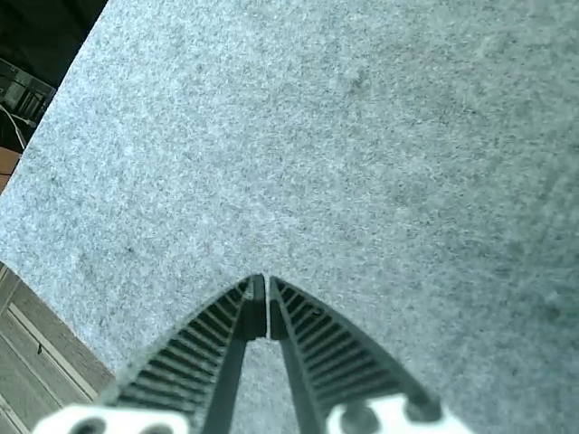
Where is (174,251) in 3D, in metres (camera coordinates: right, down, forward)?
(-0.080, 0.024, 0.287)

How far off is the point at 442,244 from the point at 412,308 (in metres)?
0.04

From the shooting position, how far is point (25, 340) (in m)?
1.19

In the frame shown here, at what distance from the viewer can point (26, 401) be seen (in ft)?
3.73

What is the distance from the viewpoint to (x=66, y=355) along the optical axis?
1.12m

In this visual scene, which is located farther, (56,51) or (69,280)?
(56,51)

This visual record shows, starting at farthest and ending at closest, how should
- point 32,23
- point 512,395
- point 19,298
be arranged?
point 19,298 → point 32,23 → point 512,395

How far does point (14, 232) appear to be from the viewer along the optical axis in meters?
0.35

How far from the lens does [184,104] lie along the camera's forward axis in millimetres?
307

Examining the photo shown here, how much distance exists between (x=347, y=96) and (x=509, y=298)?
0.15 m

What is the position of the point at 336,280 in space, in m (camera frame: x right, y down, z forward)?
(0.028, 0.037, 0.241)

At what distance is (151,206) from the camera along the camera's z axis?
301 mm

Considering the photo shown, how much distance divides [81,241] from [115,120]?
10.0 centimetres

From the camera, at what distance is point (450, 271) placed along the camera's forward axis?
0.22m

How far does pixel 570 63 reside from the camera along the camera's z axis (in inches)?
8.46

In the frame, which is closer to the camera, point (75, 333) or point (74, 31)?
point (75, 333)

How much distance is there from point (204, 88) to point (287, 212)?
0.391ft

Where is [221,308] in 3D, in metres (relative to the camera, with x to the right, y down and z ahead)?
(-0.019, 0.026, 0.114)

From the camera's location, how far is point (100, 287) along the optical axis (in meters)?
0.30

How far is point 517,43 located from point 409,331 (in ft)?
0.56

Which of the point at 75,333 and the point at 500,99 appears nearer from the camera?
the point at 500,99

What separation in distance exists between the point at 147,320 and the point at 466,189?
0.22m

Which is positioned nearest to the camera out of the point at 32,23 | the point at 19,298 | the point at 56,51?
the point at 32,23
